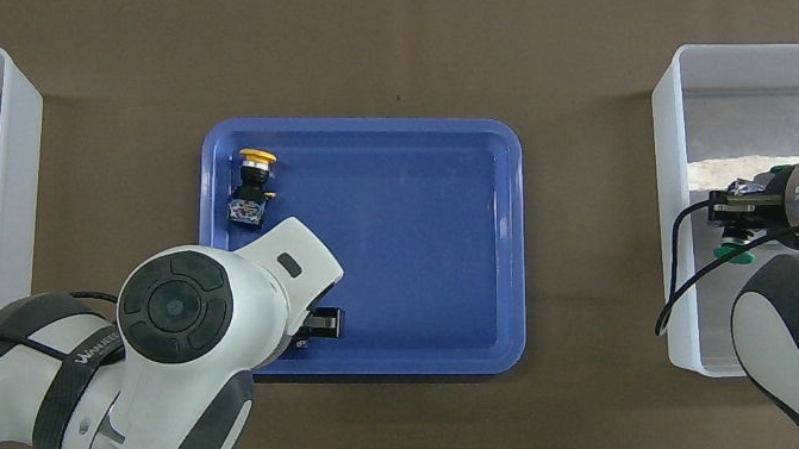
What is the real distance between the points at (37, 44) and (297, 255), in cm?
46.6
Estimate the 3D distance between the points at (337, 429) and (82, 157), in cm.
40.4
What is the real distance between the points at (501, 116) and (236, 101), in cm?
29.3
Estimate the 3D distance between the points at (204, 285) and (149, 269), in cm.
3.6
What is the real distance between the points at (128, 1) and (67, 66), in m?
0.100
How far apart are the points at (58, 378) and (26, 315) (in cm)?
5.2
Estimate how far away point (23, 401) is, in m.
0.529
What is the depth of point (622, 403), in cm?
86.0
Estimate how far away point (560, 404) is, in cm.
86.0
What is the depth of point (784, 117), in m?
0.897
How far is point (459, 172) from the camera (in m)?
0.891
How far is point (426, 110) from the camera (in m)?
0.897
